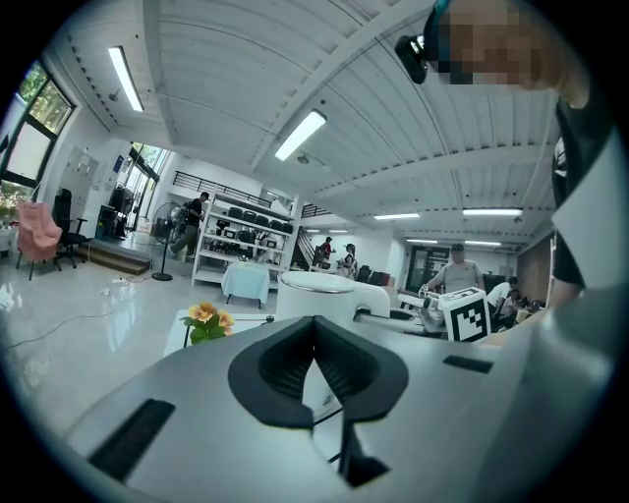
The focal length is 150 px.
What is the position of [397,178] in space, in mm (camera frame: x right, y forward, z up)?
(1485, 2252, 1217)

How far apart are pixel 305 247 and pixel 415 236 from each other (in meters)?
4.053

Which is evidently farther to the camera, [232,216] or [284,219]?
[284,219]

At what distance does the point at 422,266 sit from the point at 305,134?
18.337ft

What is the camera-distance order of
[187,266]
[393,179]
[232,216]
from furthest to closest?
[187,266] → [232,216] → [393,179]

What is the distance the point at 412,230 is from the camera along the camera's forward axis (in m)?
4.722

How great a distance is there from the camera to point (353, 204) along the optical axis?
4245mm

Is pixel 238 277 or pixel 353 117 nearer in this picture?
pixel 353 117

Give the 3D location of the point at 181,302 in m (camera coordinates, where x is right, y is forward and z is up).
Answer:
(-1.858, 1.618, -0.774)

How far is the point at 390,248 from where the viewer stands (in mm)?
4566

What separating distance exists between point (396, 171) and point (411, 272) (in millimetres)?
4212

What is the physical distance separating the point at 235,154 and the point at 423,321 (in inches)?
149.74

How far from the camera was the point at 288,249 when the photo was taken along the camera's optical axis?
11.995ft

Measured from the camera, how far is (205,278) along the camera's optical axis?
2464 millimetres

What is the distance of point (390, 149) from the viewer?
1.840 metres

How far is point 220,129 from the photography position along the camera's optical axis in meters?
1.920

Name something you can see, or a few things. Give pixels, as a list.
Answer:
- kettle (319, 296)

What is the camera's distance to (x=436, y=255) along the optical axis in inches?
176.16
